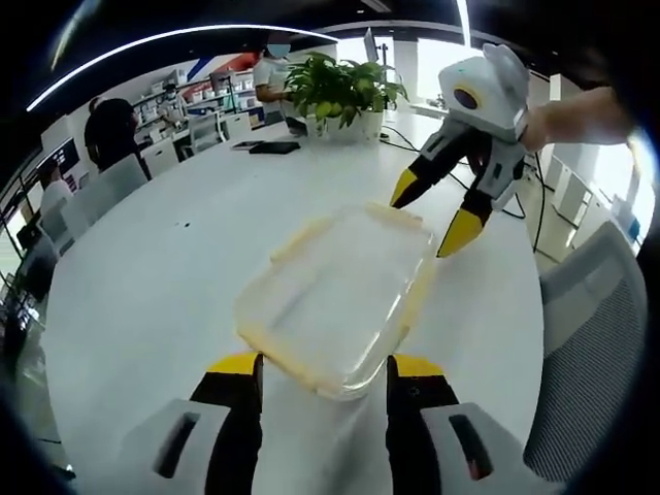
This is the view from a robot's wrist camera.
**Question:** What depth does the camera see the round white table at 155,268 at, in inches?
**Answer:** Maybe 10.7 in.

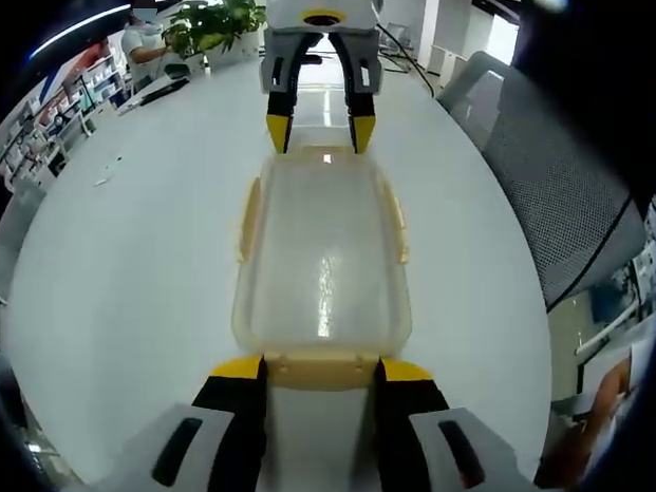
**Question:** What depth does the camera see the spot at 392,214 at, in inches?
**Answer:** Maybe 6.5 in.

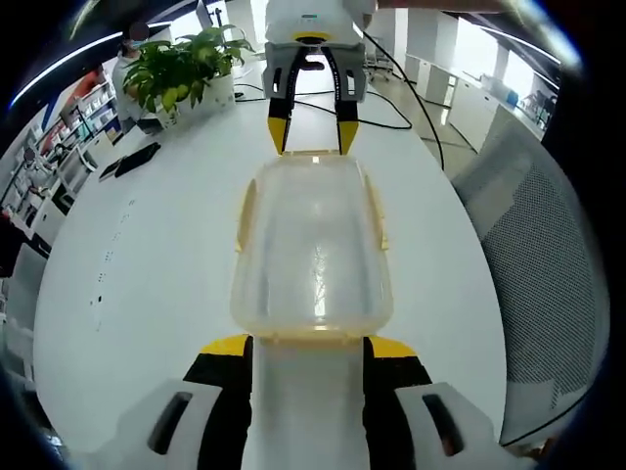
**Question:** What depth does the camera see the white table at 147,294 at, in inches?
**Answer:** Maybe 8.1 in.

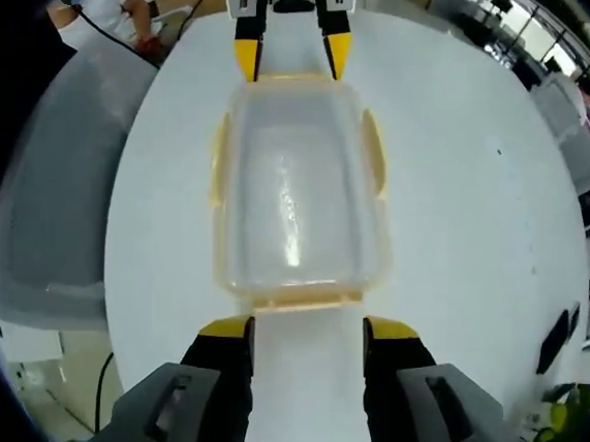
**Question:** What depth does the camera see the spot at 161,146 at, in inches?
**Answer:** Maybe 8.9 in.

